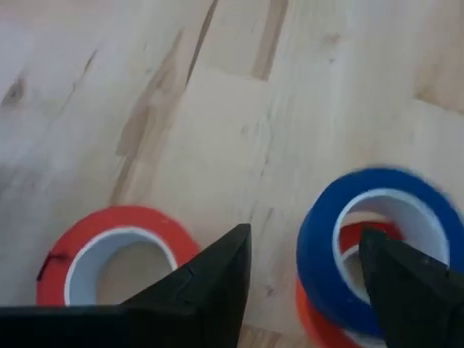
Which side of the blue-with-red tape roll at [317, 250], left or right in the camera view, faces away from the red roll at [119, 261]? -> right
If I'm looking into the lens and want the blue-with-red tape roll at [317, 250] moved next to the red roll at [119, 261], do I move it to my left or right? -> right
